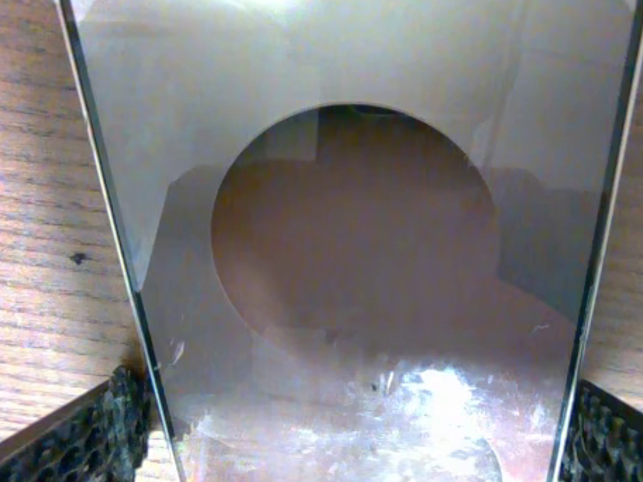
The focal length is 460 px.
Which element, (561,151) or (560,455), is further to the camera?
(560,455)

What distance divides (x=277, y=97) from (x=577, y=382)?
77 millimetres

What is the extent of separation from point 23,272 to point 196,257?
1.44 inches

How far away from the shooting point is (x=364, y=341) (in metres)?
0.083

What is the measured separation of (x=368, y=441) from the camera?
0.092m

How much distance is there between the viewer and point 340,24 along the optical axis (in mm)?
64

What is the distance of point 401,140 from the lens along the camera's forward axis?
0.228 ft

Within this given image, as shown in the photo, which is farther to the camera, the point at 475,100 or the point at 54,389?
the point at 54,389

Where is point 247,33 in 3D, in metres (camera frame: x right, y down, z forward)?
(-0.010, -0.029, 0.066)

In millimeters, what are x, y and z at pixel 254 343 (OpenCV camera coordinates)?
(-12, 19, 86)

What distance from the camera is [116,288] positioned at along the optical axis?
0.298 ft

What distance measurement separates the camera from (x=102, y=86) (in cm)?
7.2

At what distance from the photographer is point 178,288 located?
0.084 metres

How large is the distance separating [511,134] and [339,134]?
2.6 cm

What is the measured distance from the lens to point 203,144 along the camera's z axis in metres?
0.073

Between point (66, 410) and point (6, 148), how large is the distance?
0.046m

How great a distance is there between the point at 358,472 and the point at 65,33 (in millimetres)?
96

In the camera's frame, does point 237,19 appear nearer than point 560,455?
Yes

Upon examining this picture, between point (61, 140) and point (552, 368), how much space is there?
0.096 metres

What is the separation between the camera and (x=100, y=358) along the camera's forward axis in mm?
98

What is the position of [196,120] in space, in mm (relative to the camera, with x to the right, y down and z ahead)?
(-19, -18, 72)
